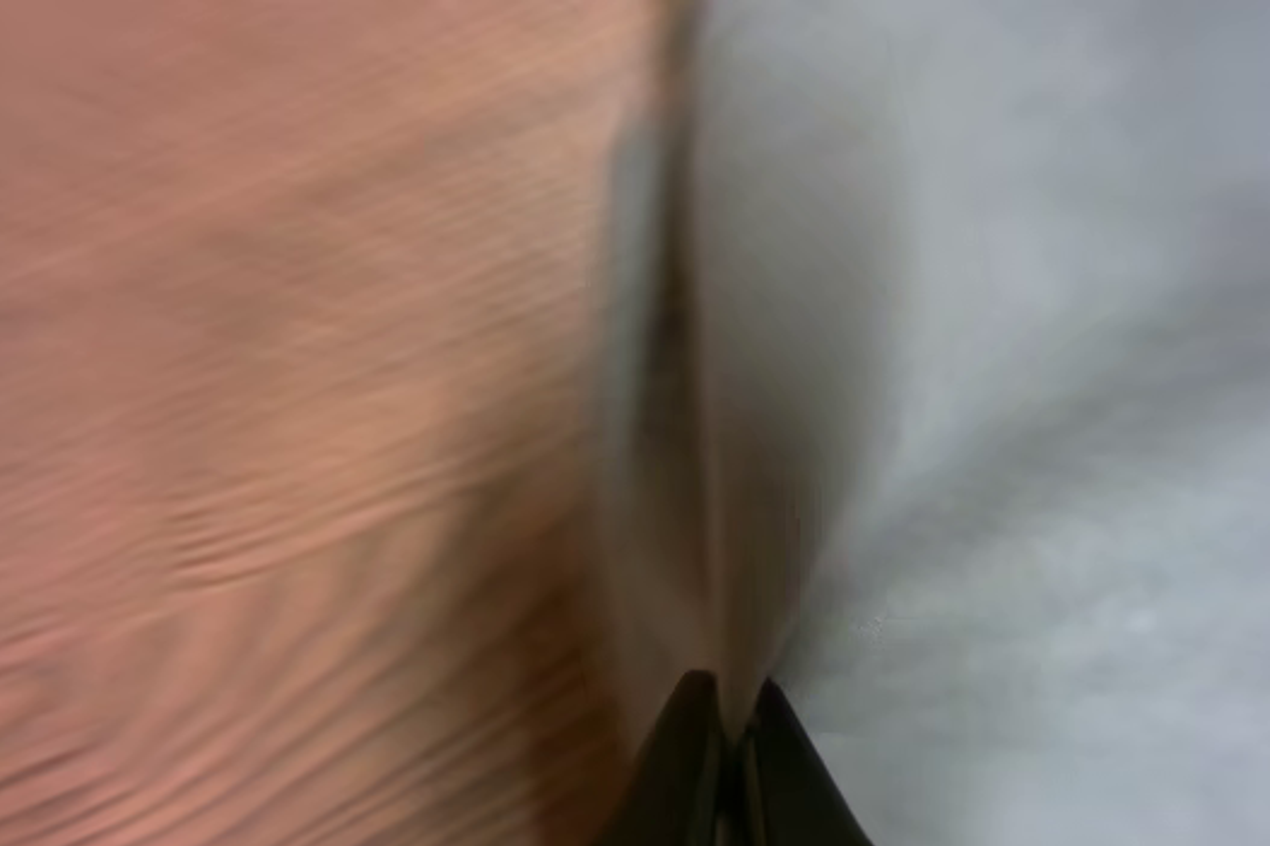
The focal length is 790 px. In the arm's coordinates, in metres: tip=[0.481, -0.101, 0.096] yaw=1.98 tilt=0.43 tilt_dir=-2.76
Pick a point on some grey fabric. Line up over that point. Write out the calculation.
Grey fabric: pixel (1100, 244)
Where the gripper would land: (725, 557)
Gap right in the picture ~ 0.095 m
Gap up in the picture ~ 0.081 m
Picture right, in the arm's axes = (cos(yaw), sin(yaw)) = (cos(1.98), sin(1.98)) = (-0.398, 0.917)
Picture up, in the arm's axes = (-sin(yaw), cos(yaw)) = (-0.917, -0.398)
Move = gap right * picture right + gap up * picture up = 0.095 * (-0.398, 0.917) + 0.081 * (-0.917, -0.398) = (-0.112, 0.055) m
Target = tip + move = (0.481, -0.101) + (-0.112, 0.055) = (0.369, -0.046) m
Length of the move = sqrt((-0.112)**2 + 0.055**2) = 0.125 m
Lined up before moving (within 0.02 m)? 0.125 >= 0.02, so no
